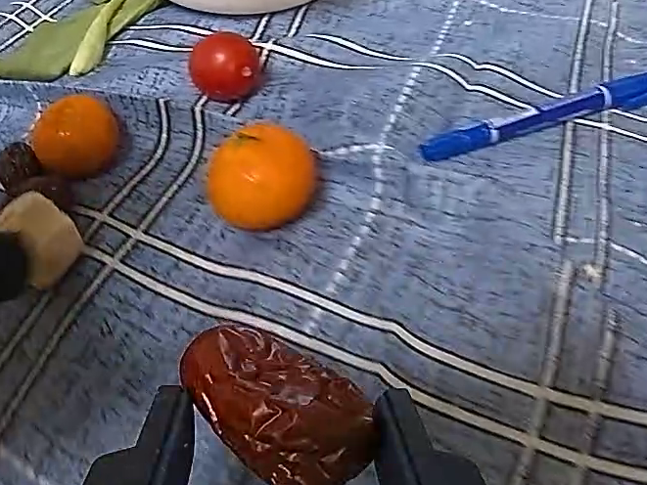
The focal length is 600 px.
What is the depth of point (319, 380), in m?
0.11
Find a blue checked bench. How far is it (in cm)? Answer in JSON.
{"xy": [483, 256], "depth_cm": 18.1}
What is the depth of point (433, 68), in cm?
24.9
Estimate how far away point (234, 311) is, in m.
0.18
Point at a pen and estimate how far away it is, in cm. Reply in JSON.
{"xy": [543, 115], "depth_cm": 22.0}
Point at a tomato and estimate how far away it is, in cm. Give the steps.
Location: (225, 66)
Edges: (187, 67), (262, 67)
Size in pixels = 262 - 187 = 75 px
Real size ~ 3.2 cm
Depth = focal length * real size / size in pixels = 600 * 3.2 / 75 = 25.6 cm
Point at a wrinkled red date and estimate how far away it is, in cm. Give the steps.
Location: (276, 412)
Edges: (236, 457), (315, 358)
Size in pixels = sqrt((315 - 236)**2 + (457 - 358)**2) = 127 px
Real size ~ 2.5 cm
Depth = focal length * real size / size in pixels = 600 * 2.5 / 127 = 11.8 cm
